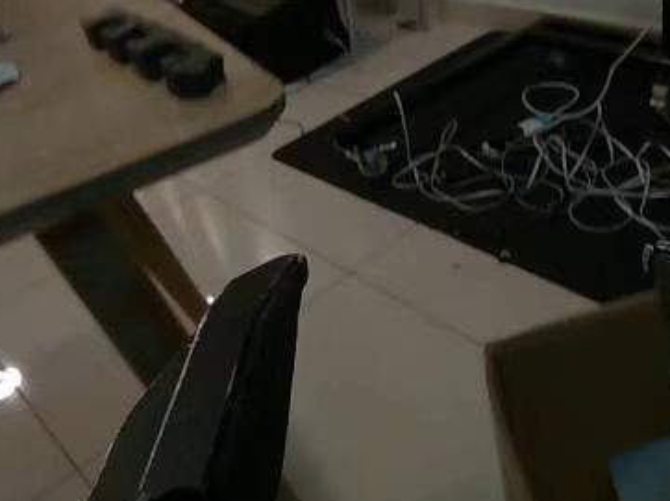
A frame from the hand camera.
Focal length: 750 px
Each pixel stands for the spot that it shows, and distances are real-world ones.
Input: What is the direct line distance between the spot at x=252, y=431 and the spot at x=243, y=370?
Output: 0.7 cm
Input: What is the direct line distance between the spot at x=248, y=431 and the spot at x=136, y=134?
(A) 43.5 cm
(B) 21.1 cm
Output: (A)
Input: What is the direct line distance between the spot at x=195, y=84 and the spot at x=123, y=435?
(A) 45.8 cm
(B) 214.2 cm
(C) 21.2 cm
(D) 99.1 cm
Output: (A)
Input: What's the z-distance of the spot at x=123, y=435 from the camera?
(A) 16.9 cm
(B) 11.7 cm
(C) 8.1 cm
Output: (C)
